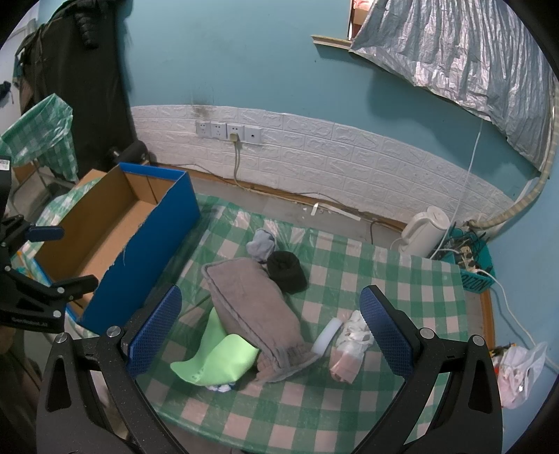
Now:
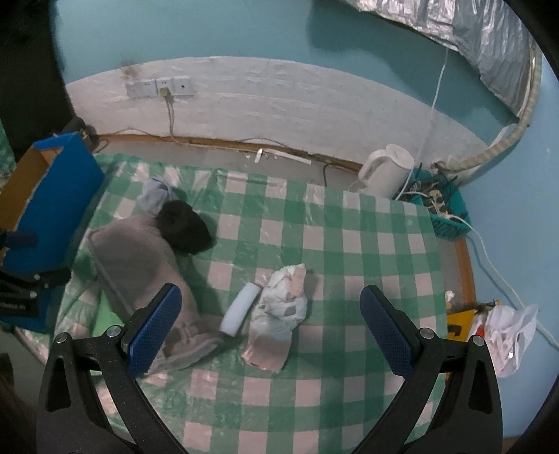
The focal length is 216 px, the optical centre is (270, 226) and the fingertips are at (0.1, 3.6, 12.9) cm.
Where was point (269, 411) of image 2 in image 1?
[340, 415]
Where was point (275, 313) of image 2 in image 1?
[357, 339]
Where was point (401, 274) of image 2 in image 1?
[437, 317]
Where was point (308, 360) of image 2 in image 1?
[370, 377]
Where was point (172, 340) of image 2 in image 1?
[291, 354]
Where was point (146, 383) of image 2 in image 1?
[242, 394]
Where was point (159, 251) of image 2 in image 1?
[273, 290]
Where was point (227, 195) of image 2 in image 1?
[317, 250]
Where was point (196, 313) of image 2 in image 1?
[302, 337]
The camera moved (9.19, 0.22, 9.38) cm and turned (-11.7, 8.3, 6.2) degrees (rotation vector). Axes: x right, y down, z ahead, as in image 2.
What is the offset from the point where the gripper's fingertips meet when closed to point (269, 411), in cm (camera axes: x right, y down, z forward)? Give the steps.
Same point in image 1: (340, 415)
Lens distortion: too large to triangulate
Depth by eye ≈ 17.5 cm
Right of the camera ≈ -0.1 cm
Down from the camera ≈ 20.7 cm
From the fingertips = (right, down, depth) − fingertips = (-0.1, 20.7, 17.5) − (0.1, 3.6, 12.9) = (-0.2, 17.1, 4.6) cm
Between the fingers? no
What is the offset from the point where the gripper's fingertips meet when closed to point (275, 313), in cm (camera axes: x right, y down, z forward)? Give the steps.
Same point in image 1: (357, 339)
Lens distortion: too large to triangulate
Depth by eye ≈ 20.9 cm
Right of the camera ≈ 0.5 cm
Down from the camera ≈ 9.0 cm
From the fingertips = (right, down, depth) − fingertips = (0.5, 9.0, 20.9) − (0.1, 3.6, 12.9) = (0.4, 5.4, 8.0) cm
Between the fingers? no
